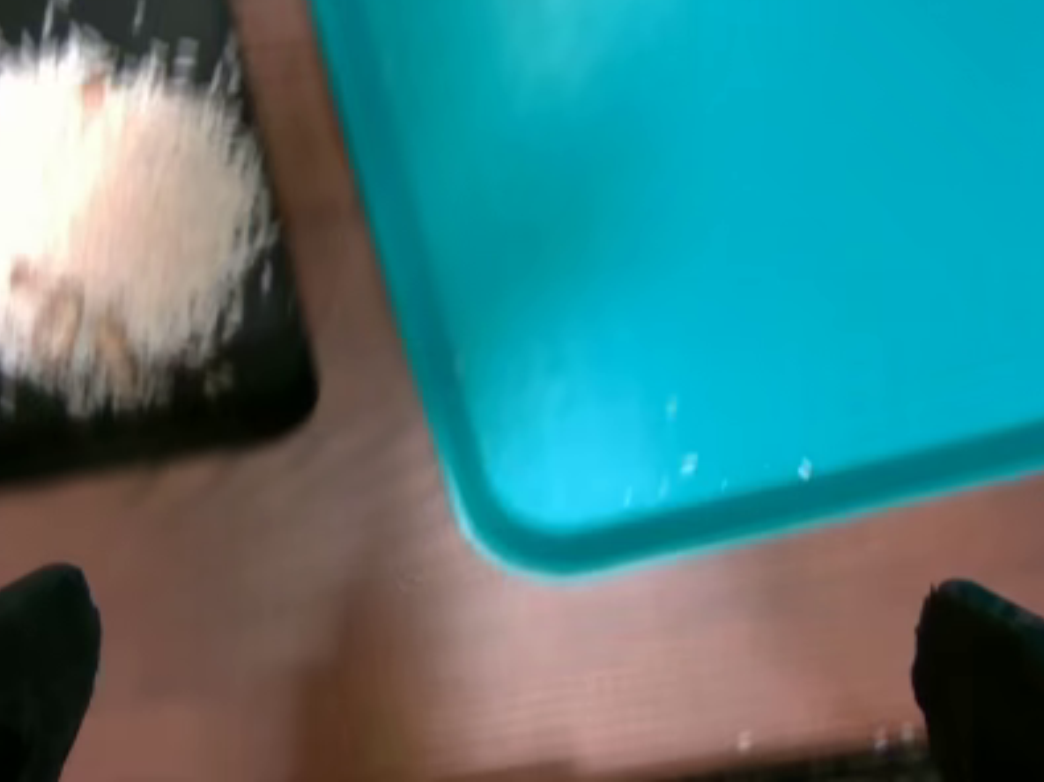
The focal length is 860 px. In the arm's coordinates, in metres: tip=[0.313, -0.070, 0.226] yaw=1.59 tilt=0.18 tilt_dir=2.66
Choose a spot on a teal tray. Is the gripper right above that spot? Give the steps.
Teal tray: at (767, 77)
Spot straight below the gripper: (456, 212)
Offset right in the picture ~ 0.114 m
Offset up in the picture ~ 0.049 m
Picture right, in the arm's axes = (cos(yaw), sin(yaw)) = (cos(1.59), sin(1.59)) = (-0.019, 1.000)
Picture up, in the arm's axes = (-sin(yaw), cos(yaw)) = (-1.000, -0.019)
Move = offset right * picture right + offset up * picture up = 0.114 * (-0.019, 1.000) + 0.049 * (-1.000, -0.019) = (-0.051, 0.113) m
Goal = tip + move = (0.313, -0.070) + (-0.051, 0.113) = (0.262, 0.043) m
Length of the move = sqrt((-0.051)**2 + 0.113**2) = 0.124 m
Lined up (within 0.02 m)? 0.124 >= 0.02, so no
